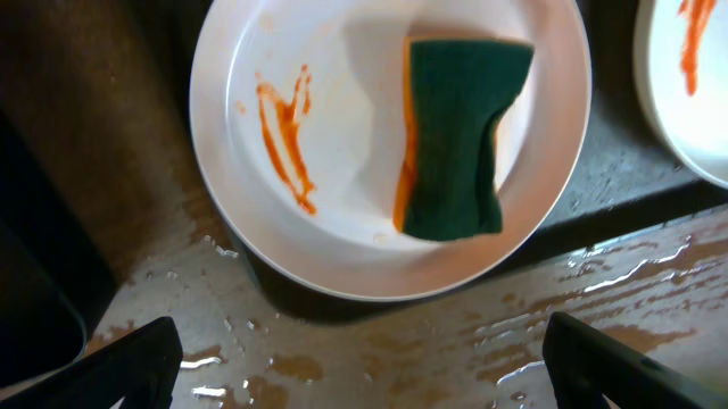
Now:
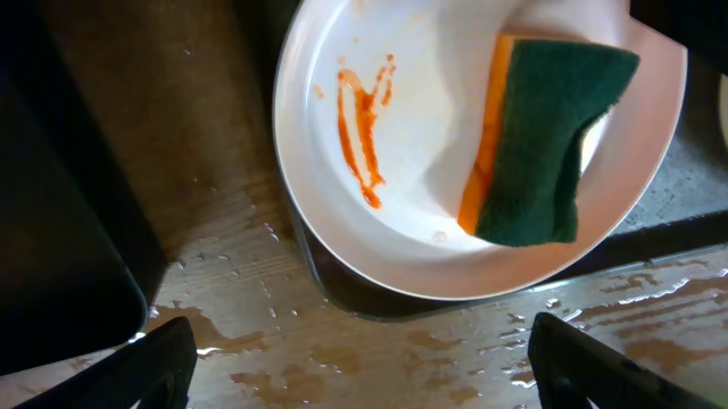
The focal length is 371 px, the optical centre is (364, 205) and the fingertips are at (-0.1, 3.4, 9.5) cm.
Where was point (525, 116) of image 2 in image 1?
[431, 114]
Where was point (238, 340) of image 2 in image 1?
[196, 355]
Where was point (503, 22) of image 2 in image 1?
[410, 23]
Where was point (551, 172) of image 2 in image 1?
[466, 165]
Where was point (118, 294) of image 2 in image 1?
[58, 319]
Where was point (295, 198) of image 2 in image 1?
[224, 210]
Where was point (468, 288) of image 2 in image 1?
[410, 286]
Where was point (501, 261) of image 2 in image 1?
[441, 257]
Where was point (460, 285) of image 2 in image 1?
[402, 284]
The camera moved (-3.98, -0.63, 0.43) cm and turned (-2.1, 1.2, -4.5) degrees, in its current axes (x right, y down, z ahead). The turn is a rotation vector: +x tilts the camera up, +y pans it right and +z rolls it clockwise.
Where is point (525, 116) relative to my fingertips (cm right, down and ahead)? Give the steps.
In image 1: (431, 114)
Lens distortion: small
Without the rotation = (431, 114) rotated by (2.1, -1.2, 4.5) degrees = (431, 105)
Shift in x = 431 − 525 = -94 px
Pixels from centre = 431 − 364 = 67 px
Depth = (focal length × move right − pixels from centre × move ahead) / shift = (371 × (-3.98) − 67 × 0.43) / (-94) = (-1476.58 − 28.81) / (-94) = -1505.39 / (-94) = 16.0 cm
Right of the camera = (x − centre x) × depth / focal length = (525 − 364) × 16.0 / 371 = 6.9 cm
Down from the camera = (y − centre y) × depth / focal length = (116 − 205) × 16.0 / 371 = -3.8 cm
Offset = (right, down, depth) − fingertips = (6.9, -3.8, 16.0) − (-0.1, 3.4, 9.5) = (7.0, -7.2, 6.5) cm
Is that point where the fingertips would close? no
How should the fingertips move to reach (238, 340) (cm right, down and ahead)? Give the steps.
In image 1: (196, 355)
Lens distortion: small
Without the rotation = (196, 355) rotated by (2.1, -1.2, 4.5) degrees = (178, 327)
Shift in x = 178 − 238 = -60 px
Pixels from centre = 178 − 364 = -186 px
Depth = (focal length × move right − pixels from centre × move ahead) / shift = (371 × (-3.98) − (-186) × 0.43) / (-60) = (-1476.58 − (-79.98)) / (-60) = -1396.6 / (-60) = 23.3 cm
Right of the camera = (x − centre x) × depth / focal length = (238 − 364) × 23.3 / 371 = -7.9 cm
Down from the camera = (y − centre y) × depth / focal length = (340 − 205) × 23.3 / 371 = 8.5 cm
Offset = (right, down, depth) − fingertips = (-7.9, 8.5, 23.3) − (-0.1, 3.4, 9.5) = (-7.8, 5.1, 13.8) cm
Is that point where the fingertips would close? no
